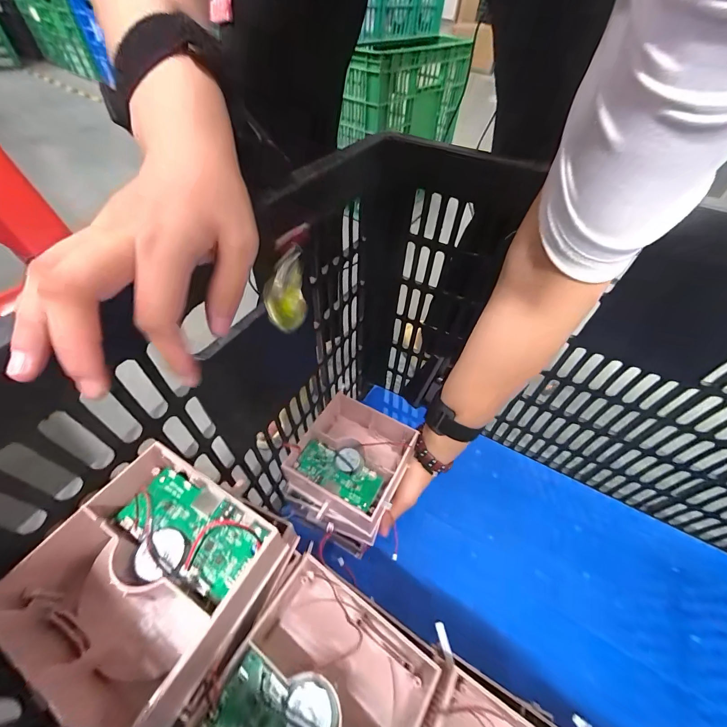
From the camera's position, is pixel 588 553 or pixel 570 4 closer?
pixel 570 4

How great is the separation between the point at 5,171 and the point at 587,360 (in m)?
0.820

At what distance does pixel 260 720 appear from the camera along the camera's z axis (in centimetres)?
17.7

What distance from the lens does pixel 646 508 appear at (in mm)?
479

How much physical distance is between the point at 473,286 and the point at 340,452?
0.804 ft

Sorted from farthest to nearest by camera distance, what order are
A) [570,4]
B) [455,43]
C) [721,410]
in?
[455,43] → [721,410] → [570,4]

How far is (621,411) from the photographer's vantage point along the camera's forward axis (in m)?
0.404

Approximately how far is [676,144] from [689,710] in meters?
0.542

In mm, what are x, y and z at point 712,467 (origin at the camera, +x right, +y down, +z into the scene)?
(416, 124, 385)

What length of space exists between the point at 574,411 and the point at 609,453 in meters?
0.088

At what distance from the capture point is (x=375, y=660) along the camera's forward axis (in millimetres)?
216

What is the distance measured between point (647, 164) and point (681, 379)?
0.974 ft

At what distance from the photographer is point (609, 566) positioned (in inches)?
16.80

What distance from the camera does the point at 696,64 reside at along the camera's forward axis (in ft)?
0.442

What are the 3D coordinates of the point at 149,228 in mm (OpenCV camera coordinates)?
(-96, -61, 145)

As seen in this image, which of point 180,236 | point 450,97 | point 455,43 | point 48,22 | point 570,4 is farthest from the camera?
point 48,22

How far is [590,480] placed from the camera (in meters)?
0.503

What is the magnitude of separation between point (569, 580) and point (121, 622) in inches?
19.69

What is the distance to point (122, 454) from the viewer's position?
203 millimetres

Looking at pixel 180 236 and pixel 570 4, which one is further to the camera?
pixel 570 4

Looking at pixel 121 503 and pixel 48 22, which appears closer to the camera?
pixel 121 503

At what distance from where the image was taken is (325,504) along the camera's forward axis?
0.314 m

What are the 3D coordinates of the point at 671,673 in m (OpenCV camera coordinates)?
(0.342, 0.344, 0.358)
